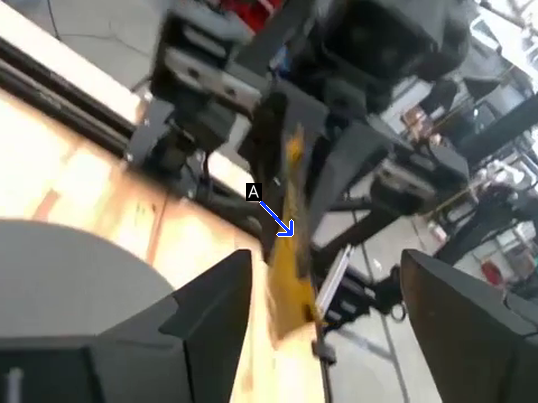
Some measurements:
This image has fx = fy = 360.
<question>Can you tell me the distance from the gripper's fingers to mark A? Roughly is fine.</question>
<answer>1 inch</answer>
